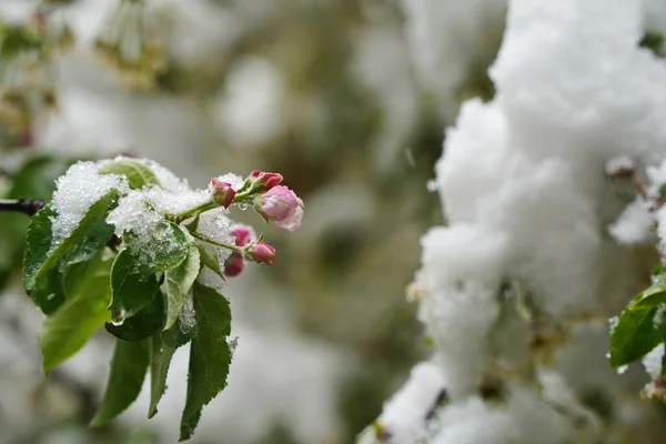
Not the pixel distance, the real one: how far is the green leaf at [77, 311] from the cluster of pink buds at [265, 207]?
[A] 4 inches
[B] 13 inches
[C] 7 inches
[D] 24 inches
Answer: A
depth of the green stem at [215, 242]
[A] 14 inches
[B] 8 inches
Answer: A
For my depth test, please say which of the pink flower bud at [281, 208] and the green leaf at [77, 311] is the farther object.
[A] the green leaf
[B] the pink flower bud
Answer: A
0.7 inches wide hole, the cluster of pink buds at [265, 207] pass or not
[A] No
[B] Yes
Answer: A
Tell me if the pink flower bud at [281, 208] would slide into a 0.8 inches opening without touching the sides.
[A] No
[B] Yes
Answer: B
